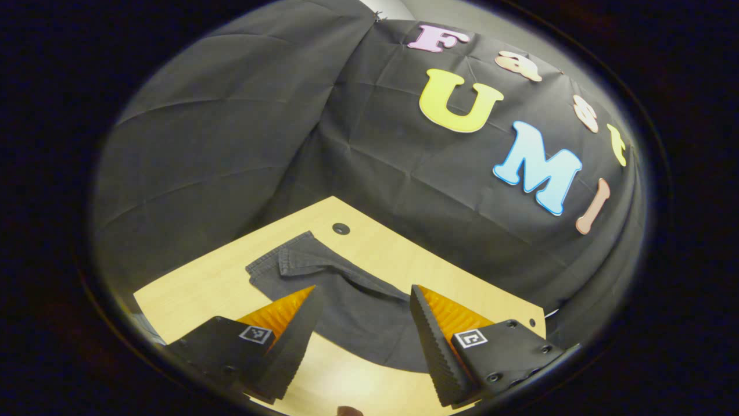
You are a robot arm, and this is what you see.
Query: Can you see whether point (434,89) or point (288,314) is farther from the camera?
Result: point (434,89)
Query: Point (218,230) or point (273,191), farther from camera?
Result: point (273,191)
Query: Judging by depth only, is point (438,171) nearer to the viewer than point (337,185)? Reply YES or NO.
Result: YES
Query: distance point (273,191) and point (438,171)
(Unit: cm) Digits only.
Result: 108.5
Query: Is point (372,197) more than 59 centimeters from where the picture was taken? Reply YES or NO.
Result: YES
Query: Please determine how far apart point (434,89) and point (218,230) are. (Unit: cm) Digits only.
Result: 148.2
